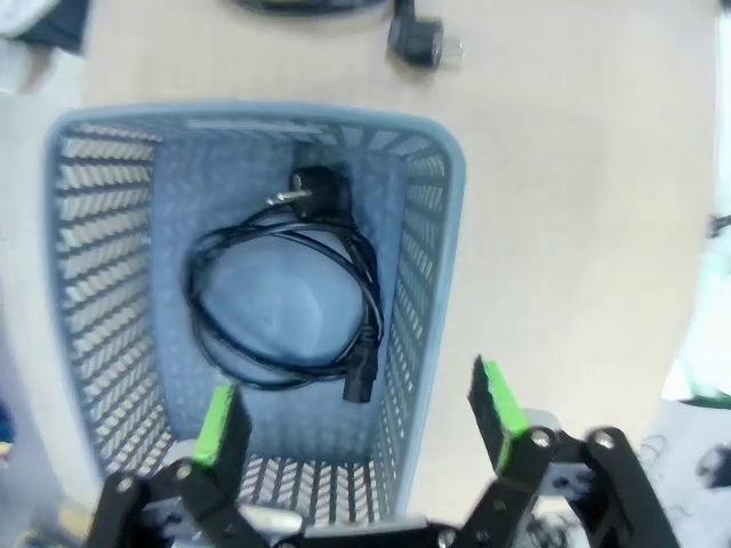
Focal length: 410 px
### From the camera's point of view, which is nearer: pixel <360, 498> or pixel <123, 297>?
It looks like pixel <123, 297> is nearer.

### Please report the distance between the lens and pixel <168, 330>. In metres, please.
0.333 m from the camera.

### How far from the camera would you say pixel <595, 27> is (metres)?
I'd estimate 0.264 m.

